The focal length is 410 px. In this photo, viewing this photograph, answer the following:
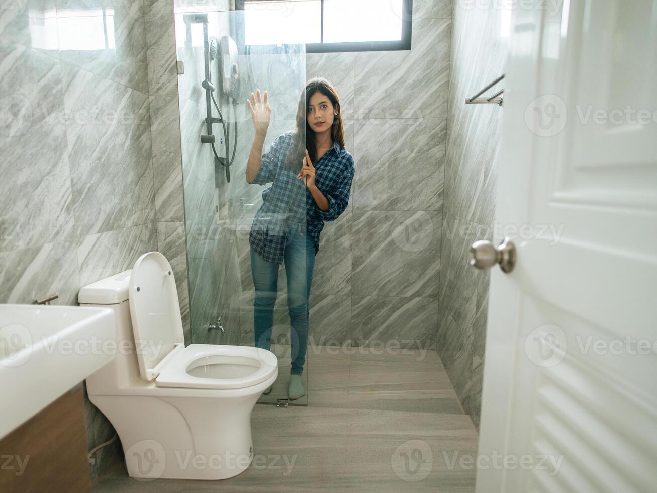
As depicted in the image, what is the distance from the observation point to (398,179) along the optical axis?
8.83ft

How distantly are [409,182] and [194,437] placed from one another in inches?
75.7

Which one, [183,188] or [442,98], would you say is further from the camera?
[442,98]

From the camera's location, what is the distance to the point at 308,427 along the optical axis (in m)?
1.93

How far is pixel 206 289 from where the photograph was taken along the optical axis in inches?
83.0

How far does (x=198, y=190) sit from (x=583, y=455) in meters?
1.87

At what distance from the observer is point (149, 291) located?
1619 millimetres

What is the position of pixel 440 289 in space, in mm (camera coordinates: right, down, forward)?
(742, 285, 2748)

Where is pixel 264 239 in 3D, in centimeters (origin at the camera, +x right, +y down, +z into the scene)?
(-32, -4, 203)

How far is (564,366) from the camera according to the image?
61 cm

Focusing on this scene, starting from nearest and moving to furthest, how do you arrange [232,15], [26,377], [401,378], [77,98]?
1. [26,377]
2. [77,98]
3. [232,15]
4. [401,378]

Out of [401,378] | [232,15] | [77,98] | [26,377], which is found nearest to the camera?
[26,377]

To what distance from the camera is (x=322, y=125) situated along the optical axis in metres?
2.12

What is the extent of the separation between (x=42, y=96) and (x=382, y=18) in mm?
2056

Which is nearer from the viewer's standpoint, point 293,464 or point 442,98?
point 293,464

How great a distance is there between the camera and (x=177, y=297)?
1944 mm

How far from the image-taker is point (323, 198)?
210 cm

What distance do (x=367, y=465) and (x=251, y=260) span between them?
3.47 ft

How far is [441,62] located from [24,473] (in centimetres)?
274

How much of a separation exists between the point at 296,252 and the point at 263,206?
0.96ft

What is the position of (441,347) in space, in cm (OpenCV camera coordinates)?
(73, 66, 270)

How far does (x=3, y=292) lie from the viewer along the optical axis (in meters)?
1.18

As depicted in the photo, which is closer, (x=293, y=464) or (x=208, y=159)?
(x=293, y=464)
